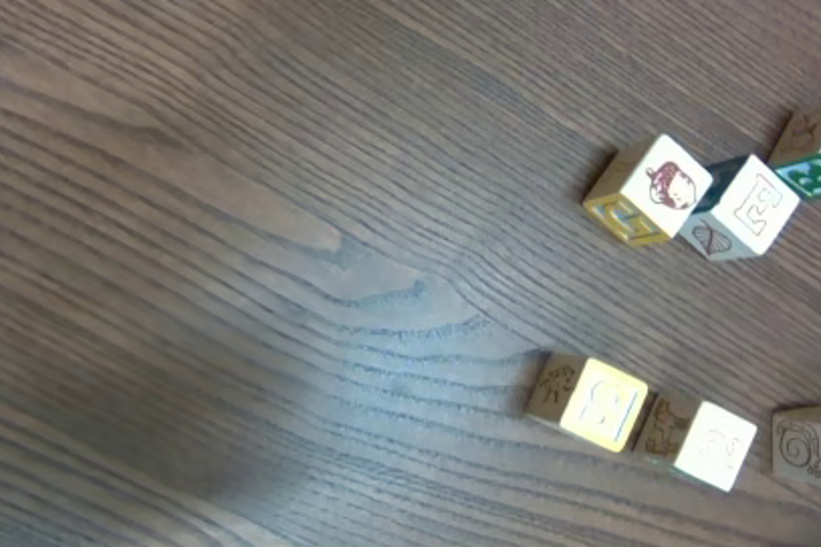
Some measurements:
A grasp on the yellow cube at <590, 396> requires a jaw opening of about 4 cm.
